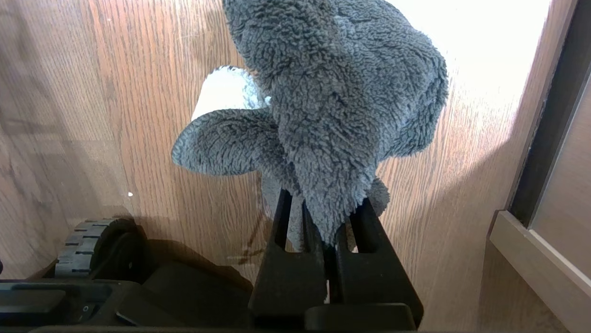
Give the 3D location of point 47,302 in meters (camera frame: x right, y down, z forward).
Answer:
(-0.266, 0.146, 0.317)

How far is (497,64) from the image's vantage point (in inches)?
16.34

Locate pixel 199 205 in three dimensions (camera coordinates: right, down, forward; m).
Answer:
(-0.163, 0.064, 0.506)

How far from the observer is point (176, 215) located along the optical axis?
0.514 metres

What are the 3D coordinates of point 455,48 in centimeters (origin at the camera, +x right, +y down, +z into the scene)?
(21.3, -15.8, 40.6)

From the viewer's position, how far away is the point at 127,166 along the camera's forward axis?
48.0 centimetres

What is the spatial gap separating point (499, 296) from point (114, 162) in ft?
2.428

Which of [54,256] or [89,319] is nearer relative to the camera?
[89,319]

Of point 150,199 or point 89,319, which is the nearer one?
point 89,319

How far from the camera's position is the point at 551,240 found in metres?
0.414

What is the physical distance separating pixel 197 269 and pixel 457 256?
476 mm

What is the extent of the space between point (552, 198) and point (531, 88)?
15.5 centimetres

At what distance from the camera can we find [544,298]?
0.409m

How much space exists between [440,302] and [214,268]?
44.4cm

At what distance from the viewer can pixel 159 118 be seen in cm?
44.7

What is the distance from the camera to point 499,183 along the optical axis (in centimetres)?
48.9

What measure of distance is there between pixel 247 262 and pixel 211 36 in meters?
0.380

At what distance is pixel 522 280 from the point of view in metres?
0.573

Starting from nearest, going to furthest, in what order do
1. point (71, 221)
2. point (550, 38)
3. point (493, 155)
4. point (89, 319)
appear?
point (89, 319), point (550, 38), point (493, 155), point (71, 221)

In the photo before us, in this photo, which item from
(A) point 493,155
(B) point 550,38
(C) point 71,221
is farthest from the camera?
(C) point 71,221

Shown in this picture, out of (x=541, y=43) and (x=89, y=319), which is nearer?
(x=89, y=319)

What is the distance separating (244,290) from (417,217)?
0.344m

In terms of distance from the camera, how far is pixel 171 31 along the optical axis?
39.9cm
